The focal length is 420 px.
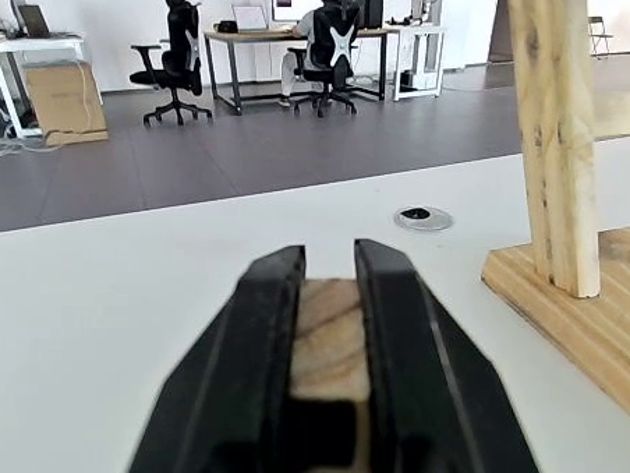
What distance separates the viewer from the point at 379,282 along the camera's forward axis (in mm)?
77

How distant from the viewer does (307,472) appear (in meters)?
0.068

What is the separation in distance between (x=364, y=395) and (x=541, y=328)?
0.830 feet

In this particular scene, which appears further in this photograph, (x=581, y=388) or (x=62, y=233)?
(x=62, y=233)

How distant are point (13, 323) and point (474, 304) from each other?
322 millimetres

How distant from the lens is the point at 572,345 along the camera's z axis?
24.8 cm

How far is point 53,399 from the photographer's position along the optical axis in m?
0.229

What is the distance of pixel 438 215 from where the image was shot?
1.432 ft

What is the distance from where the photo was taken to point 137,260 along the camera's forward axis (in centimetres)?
35.9

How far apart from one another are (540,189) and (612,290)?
0.278ft

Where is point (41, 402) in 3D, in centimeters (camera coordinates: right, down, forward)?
(-14.9, 9.0, 22.7)

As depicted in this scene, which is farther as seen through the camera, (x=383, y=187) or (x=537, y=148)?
(x=383, y=187)

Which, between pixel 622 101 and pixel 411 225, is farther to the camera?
pixel 411 225

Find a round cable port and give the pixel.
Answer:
[421, 219]

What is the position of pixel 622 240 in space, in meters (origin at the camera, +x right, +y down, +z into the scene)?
(0.240, 0.003, 0.335)

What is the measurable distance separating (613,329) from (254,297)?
24.9 cm

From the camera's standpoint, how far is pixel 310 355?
2.74 inches

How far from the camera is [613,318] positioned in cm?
24.9
